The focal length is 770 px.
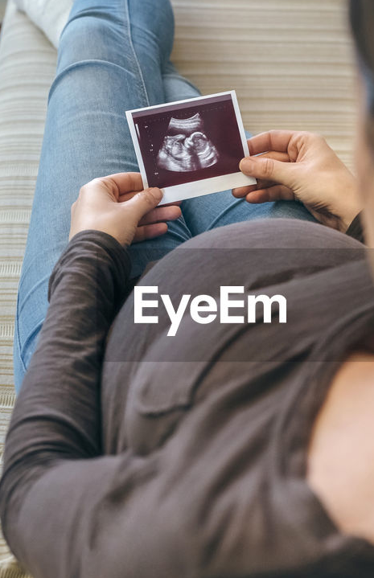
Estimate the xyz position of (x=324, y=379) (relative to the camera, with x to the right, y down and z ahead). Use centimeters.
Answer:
(10, 6, 55)

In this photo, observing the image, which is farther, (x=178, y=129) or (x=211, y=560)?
(x=178, y=129)

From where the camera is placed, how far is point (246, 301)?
688 millimetres

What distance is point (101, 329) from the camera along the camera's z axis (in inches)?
30.9

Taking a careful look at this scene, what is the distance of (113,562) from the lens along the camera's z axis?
50 centimetres

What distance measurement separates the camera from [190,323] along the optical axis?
69 centimetres

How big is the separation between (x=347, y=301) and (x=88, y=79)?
2.00 ft

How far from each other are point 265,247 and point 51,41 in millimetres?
834

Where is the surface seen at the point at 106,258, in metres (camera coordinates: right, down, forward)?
(-0.08, -0.03, 0.81)

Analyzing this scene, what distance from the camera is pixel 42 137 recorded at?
1.26m

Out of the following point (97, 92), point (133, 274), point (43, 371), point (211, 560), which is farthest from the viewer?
point (97, 92)

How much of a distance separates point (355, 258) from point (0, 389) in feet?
1.45

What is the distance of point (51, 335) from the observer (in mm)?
745

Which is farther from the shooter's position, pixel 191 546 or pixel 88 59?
pixel 88 59

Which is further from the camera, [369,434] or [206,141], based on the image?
[206,141]

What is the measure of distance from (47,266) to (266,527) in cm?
53

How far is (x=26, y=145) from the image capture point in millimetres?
1236

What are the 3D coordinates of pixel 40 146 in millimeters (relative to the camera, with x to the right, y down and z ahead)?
(-235, -228, 1245)

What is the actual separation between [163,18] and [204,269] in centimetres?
66

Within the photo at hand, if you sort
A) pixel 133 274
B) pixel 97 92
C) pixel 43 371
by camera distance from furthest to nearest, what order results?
1. pixel 97 92
2. pixel 133 274
3. pixel 43 371

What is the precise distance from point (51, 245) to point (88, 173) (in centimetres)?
11

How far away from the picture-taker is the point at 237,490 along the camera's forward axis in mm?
494

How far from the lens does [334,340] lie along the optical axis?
580 mm
